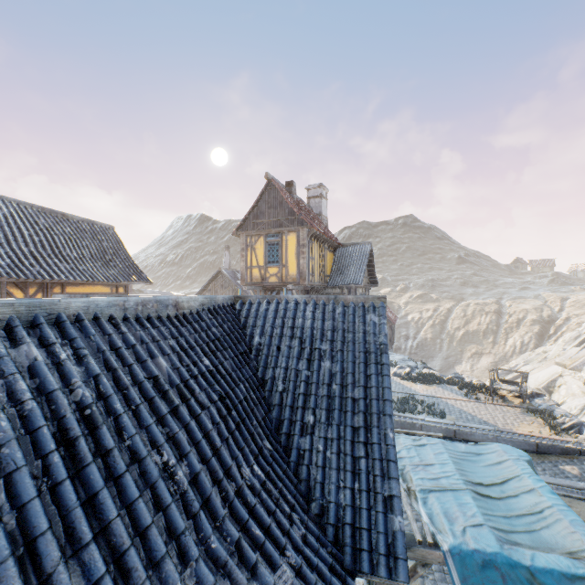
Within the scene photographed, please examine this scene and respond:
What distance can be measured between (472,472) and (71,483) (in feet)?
21.8

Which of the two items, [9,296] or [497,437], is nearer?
[9,296]

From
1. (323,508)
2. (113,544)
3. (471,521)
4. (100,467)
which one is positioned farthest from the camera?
(471,521)

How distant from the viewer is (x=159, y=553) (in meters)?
2.02

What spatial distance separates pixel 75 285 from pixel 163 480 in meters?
11.6

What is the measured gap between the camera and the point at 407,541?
4121 millimetres

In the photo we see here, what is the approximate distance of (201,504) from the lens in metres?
2.57

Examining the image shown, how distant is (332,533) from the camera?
136 inches

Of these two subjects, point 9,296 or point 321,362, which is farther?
point 9,296

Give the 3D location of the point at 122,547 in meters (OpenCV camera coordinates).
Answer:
(-1.09, 1.63, 1.87)

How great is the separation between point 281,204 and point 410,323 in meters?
56.9

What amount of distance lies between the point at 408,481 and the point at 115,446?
515 centimetres

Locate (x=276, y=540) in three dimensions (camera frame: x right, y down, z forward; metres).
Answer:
(-0.16, 2.44, 2.87)

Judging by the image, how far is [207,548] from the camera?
92.8 inches

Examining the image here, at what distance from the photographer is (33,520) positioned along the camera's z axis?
161cm

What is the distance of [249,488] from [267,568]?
68 centimetres

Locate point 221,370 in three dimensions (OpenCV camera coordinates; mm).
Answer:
(-985, 1086, 4066)

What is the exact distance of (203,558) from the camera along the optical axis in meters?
2.30

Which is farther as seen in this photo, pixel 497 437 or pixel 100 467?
pixel 497 437

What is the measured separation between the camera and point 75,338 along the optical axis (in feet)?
8.21

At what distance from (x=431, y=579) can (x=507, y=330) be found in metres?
60.3

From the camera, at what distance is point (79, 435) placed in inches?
80.6

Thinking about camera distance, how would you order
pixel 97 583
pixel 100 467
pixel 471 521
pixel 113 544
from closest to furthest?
pixel 97 583 < pixel 113 544 < pixel 100 467 < pixel 471 521
